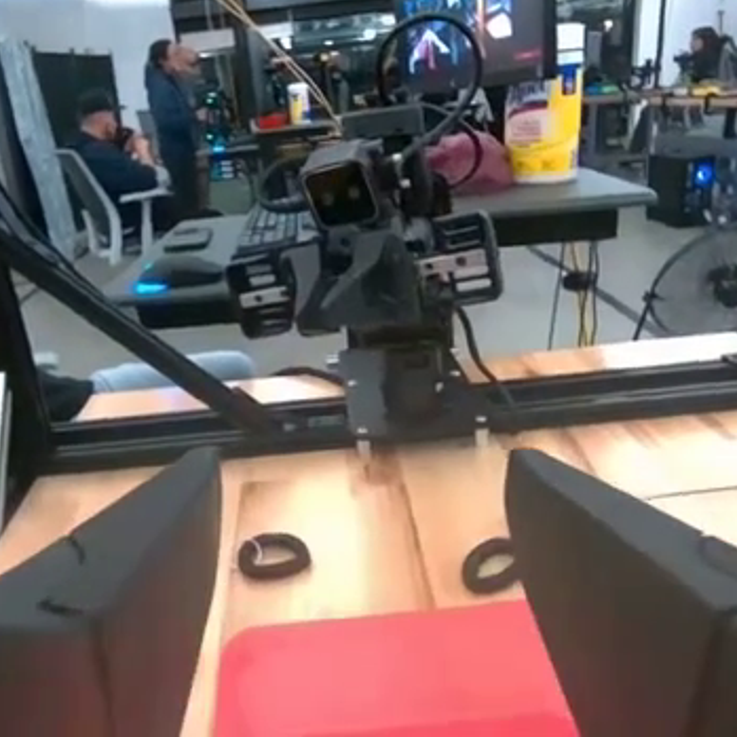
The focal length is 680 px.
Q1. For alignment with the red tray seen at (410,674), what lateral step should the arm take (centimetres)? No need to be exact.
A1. 4 cm right

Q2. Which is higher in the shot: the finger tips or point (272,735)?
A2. the finger tips

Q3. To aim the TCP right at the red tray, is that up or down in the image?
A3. down

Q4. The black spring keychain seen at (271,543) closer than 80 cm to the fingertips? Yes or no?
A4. yes

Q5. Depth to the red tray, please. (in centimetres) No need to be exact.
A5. approximately 34 cm

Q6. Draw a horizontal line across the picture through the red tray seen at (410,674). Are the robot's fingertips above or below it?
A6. above

